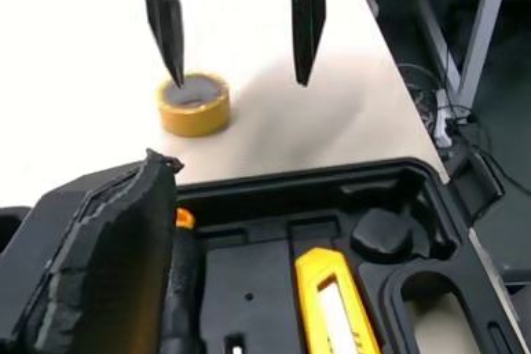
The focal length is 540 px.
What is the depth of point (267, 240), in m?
0.29
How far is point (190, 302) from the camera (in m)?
0.25
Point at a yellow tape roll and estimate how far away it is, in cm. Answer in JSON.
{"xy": [194, 110], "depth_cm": 36.4}
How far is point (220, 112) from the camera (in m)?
0.38
